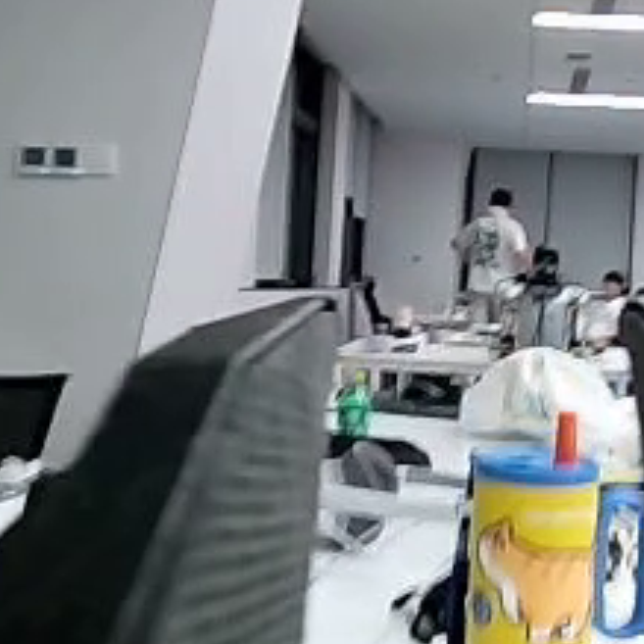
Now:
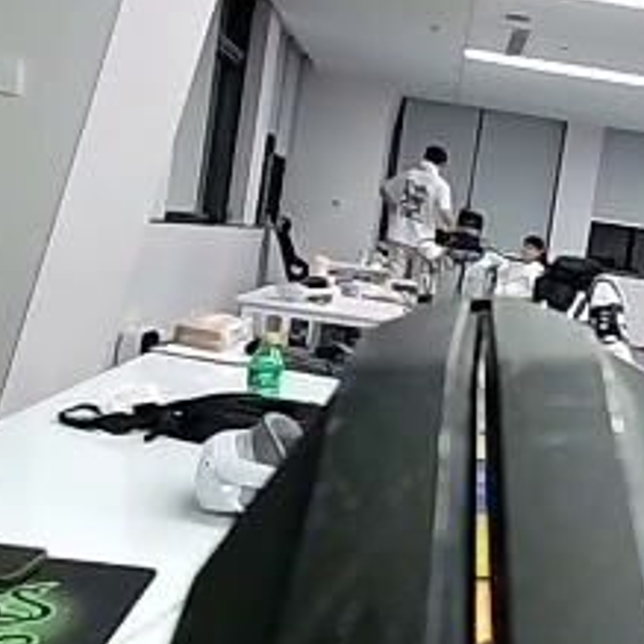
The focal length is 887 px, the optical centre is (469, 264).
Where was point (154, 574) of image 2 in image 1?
hidden
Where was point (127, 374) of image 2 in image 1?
hidden
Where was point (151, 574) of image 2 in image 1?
hidden
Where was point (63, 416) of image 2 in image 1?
hidden
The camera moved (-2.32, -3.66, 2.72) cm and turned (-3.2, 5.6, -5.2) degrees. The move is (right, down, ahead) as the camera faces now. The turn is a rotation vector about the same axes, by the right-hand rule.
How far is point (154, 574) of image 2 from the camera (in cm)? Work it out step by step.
In image 1: hidden, so can't triangulate
Depth by eye ≈ 84.4 cm
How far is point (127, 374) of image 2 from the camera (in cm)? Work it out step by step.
In image 1: hidden, so can't triangulate
Depth by eye ≈ 164.5 cm
